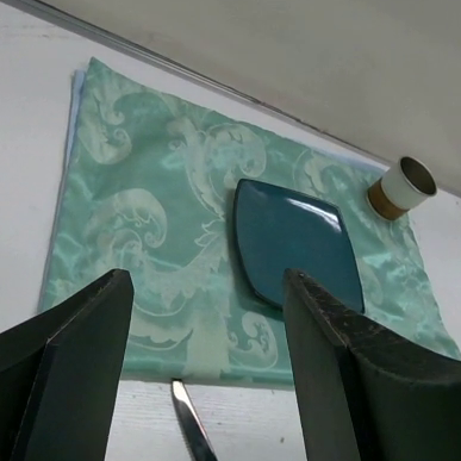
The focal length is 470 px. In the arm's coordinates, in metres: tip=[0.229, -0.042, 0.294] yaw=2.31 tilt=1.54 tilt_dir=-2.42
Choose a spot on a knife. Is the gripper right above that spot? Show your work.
Knife: pixel (204, 458)
Where the gripper would land: (43, 450)
Gap right in the image ~ 0.136 m
Gap up in the image ~ 0.006 m
Image right, in the arm's axes = (cos(yaw), sin(yaw)) = (cos(2.31), sin(2.31)) = (-0.674, 0.739)
Image up, in the arm's axes = (-sin(yaw), cos(yaw)) = (-0.739, -0.674)
Move = gap right * image right + gap up * image up = 0.136 * (-0.674, 0.739) + 0.006 * (-0.739, -0.674) = (-0.096, 0.096) m
Goal = tip + move = (0.229, -0.042) + (-0.096, 0.096) = (0.133, 0.054) m
Length of the move = sqrt((-0.096)**2 + 0.096**2) = 0.136 m
Lined up (within 0.02 m)? 0.136 >= 0.02, so no
